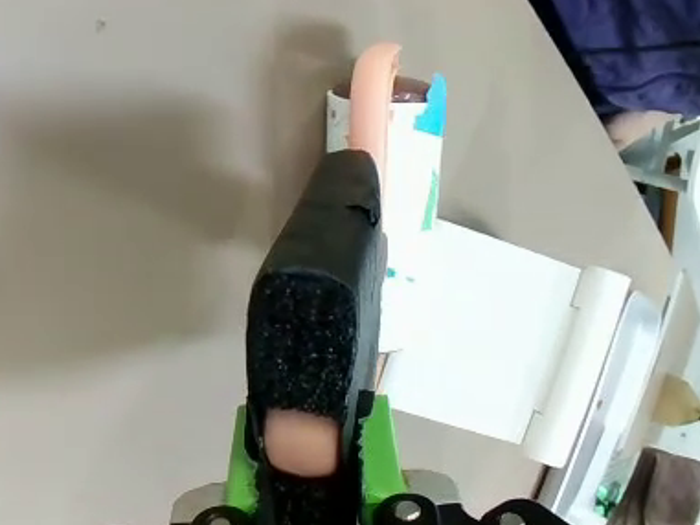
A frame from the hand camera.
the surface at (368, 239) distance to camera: 13 cm
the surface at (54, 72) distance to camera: 16 cm
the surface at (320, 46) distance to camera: 24 cm
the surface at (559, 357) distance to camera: 34 cm
